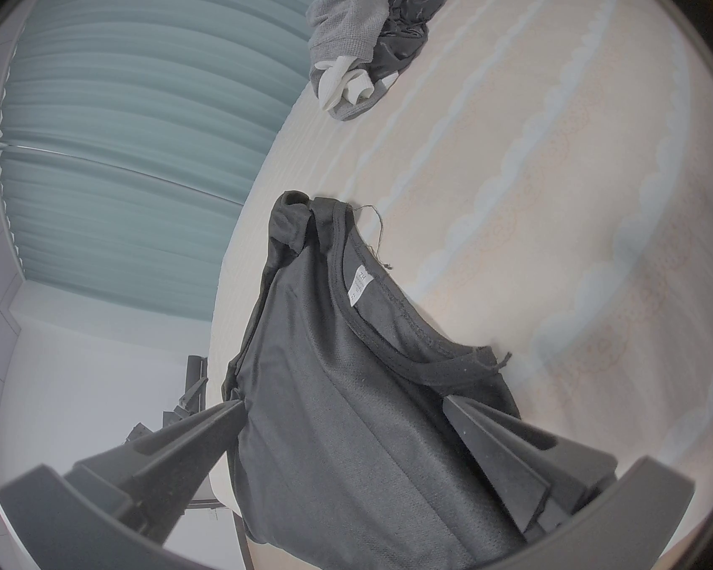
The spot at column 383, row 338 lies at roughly 5.8 inches from the camera.
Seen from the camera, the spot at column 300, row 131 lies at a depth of 20.7 inches.
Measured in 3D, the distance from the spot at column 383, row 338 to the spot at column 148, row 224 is 81.7 inches.
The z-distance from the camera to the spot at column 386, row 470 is 4.1 inches.
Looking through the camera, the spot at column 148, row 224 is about 49.4 inches away.
